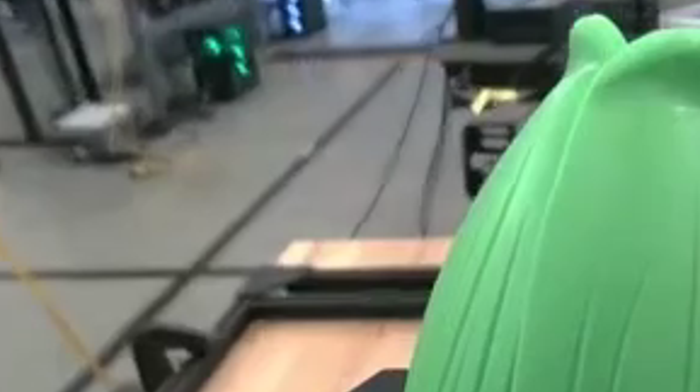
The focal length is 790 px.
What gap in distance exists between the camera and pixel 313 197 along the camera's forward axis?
3.460 m

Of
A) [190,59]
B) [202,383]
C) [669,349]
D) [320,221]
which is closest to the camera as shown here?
[669,349]

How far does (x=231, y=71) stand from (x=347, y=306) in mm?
4267

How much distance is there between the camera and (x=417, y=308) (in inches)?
29.34

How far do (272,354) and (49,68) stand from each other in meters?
4.086

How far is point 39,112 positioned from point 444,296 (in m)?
4.788

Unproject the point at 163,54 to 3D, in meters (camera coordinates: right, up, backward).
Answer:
(-0.954, 0.741, -4.606)

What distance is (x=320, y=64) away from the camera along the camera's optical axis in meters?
5.505

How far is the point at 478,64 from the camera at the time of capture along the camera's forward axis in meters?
1.165

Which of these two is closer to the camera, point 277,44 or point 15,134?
point 15,134

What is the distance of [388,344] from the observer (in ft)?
2.338

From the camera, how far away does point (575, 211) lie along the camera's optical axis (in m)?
0.073

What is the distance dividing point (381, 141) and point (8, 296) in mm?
1782

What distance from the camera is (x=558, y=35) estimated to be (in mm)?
1109

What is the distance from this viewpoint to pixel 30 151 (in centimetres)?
473.8

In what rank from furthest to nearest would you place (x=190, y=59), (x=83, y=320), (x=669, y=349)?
(x=190, y=59) → (x=83, y=320) → (x=669, y=349)

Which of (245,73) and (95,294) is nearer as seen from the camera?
(95,294)

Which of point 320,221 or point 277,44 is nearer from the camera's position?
point 320,221

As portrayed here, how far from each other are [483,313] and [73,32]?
4568 millimetres

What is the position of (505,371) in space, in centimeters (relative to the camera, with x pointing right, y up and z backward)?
(1.5, -1.6, -7.2)

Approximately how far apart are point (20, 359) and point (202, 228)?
94.3 cm

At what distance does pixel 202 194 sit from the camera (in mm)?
3756

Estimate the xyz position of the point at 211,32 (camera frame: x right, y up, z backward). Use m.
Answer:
(-0.744, 0.917, -4.868)
